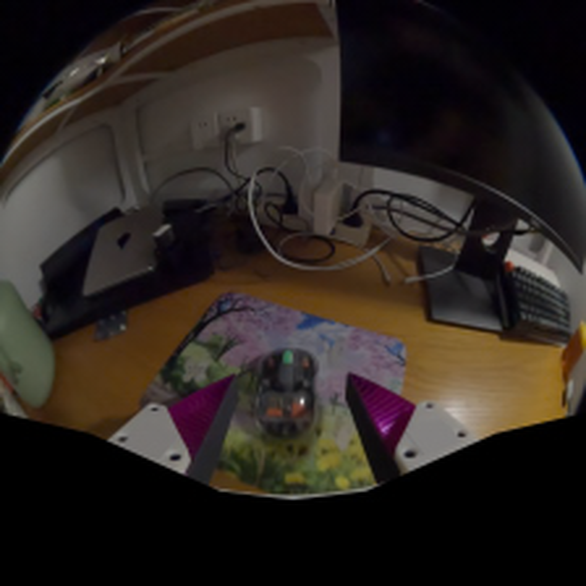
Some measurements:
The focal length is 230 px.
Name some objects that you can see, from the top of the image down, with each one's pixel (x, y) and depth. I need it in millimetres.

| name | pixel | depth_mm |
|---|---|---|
| white wall socket | [205, 129] | 397 |
| white wall socket | [252, 132] | 391 |
| silver laptop | [124, 249] | 336 |
| floral mouse pad | [236, 330] | 280 |

